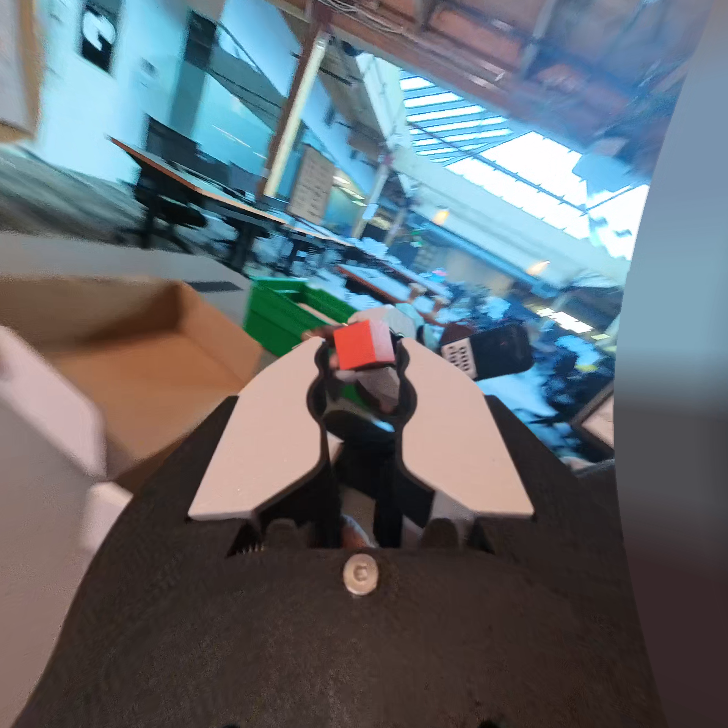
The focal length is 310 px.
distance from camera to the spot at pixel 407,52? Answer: 357.9 cm
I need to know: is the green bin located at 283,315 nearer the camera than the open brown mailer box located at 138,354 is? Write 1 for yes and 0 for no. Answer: 0
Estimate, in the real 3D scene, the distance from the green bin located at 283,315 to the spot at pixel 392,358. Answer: 39.7 cm
